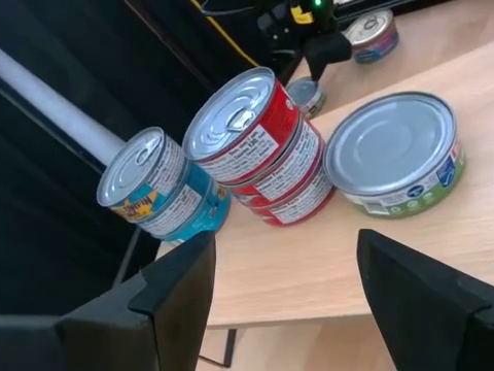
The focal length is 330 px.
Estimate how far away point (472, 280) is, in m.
0.07
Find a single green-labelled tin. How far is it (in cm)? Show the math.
Location: (394, 155)
Edges: (327, 171), (457, 142)
Apparent span = sqrt((457 - 327)^2 + (171 - 142)^2) = 133 px
Real span ≈ 8.0 cm
Distance from the camera = focal length * real span / apparent span = 330 * 8.0 / 133 = 19.8 cm
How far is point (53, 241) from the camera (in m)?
1.23
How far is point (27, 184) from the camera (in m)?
1.17
